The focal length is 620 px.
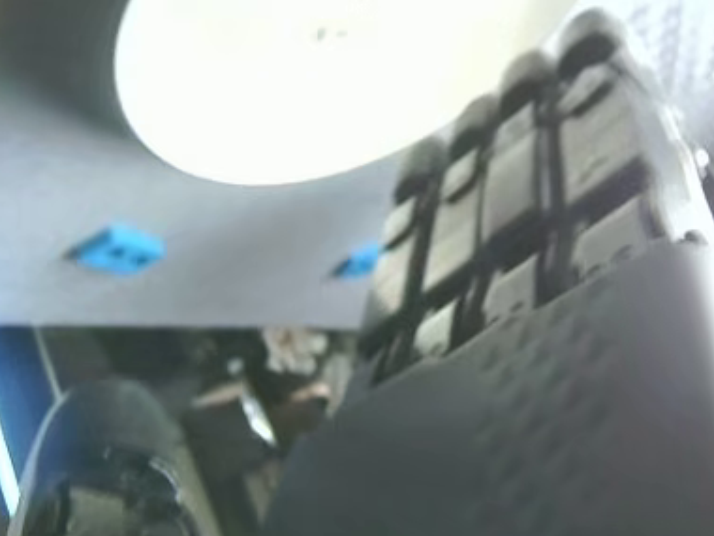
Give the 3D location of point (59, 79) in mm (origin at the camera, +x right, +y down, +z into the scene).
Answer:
(-100, -64, 218)

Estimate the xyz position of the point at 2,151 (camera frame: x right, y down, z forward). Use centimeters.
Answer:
(-12.8, -4.3, 23.8)

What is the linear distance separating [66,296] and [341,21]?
0.223m

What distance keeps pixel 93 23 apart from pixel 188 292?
249mm

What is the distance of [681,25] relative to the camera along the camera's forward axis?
0.371 meters

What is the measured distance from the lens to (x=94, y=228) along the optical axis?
0.313 m

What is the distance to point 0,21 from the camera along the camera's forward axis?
18.8 centimetres

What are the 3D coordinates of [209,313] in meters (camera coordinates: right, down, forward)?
(-0.111, 0.034, 0.485)

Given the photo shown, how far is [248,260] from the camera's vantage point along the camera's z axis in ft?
1.415

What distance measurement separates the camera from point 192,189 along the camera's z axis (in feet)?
1.043

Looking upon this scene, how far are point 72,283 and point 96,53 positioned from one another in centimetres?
17.0

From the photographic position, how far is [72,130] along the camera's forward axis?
0.798 ft

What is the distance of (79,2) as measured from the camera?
19.4 centimetres

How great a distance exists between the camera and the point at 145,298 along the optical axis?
16.03 inches

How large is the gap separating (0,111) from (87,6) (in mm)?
52

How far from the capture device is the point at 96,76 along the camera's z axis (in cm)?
22.4

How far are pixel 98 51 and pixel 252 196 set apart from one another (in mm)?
143
